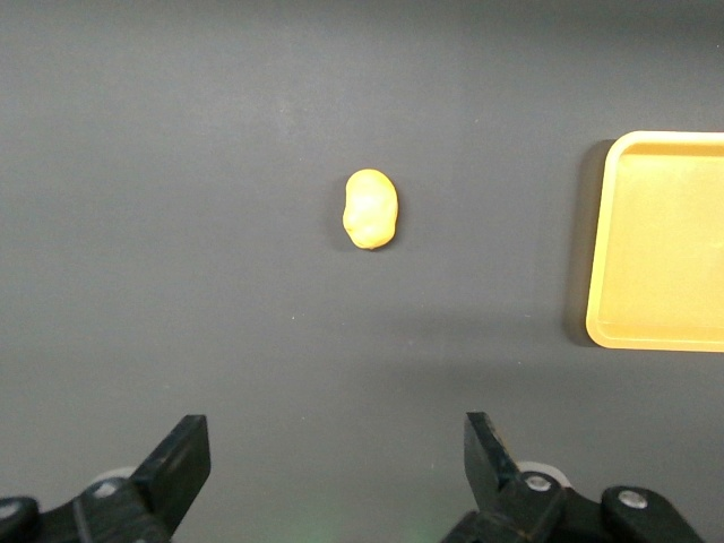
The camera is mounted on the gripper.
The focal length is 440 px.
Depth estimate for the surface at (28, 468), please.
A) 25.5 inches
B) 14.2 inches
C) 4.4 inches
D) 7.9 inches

A

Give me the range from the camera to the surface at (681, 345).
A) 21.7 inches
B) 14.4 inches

A

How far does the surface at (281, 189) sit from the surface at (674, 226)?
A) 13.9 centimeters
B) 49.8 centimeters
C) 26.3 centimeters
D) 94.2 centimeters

B

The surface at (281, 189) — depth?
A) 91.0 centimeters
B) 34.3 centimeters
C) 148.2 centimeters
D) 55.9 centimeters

D

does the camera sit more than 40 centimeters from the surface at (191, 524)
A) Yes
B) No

A

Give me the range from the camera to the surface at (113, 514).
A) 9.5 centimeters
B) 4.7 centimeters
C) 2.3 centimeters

A

